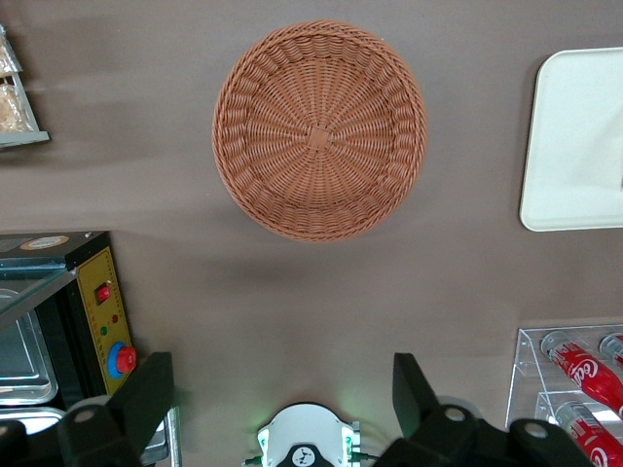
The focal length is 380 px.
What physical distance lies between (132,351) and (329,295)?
351 millimetres

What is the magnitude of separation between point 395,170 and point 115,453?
51.4cm

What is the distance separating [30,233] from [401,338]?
0.651m

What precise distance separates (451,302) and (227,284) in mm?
389

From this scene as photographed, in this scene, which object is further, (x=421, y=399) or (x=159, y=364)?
(x=159, y=364)

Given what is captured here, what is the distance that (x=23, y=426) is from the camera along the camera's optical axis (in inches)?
4.36

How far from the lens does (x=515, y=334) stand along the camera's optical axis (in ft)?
2.224

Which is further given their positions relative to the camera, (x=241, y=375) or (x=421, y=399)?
(x=241, y=375)

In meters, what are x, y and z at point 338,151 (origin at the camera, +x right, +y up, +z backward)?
(0.036, 0.129, -0.560)

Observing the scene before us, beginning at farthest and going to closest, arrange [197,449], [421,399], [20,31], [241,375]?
[197,449]
[241,375]
[20,31]
[421,399]

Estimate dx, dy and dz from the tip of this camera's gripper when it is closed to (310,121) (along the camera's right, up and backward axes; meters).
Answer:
(0.006, 0.223, -0.383)

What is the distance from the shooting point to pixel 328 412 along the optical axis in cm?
70.7

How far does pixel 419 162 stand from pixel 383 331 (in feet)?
1.021

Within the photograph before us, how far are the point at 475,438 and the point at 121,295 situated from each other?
2.194ft

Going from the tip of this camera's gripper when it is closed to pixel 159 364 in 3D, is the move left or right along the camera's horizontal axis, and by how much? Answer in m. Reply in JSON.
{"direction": "left", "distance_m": 0.044}

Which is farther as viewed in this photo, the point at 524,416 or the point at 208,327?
the point at 524,416

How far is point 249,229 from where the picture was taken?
61.4cm

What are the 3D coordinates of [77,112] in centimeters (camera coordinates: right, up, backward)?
(-35.1, 18.7, -55.6)

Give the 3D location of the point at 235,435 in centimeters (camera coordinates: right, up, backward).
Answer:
(-15.8, -39.2, -74.9)

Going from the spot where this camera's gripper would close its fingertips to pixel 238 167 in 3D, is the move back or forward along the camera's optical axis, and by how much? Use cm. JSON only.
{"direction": "forward", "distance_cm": 38.7}

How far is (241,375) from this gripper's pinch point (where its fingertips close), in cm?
58.9

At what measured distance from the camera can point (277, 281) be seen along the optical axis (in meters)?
0.643

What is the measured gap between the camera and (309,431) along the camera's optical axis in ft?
2.170

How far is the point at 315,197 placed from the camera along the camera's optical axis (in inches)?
22.93

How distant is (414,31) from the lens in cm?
52.3

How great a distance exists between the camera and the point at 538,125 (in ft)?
1.841

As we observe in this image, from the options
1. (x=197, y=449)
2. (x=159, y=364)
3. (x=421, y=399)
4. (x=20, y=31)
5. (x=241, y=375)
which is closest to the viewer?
(x=421, y=399)
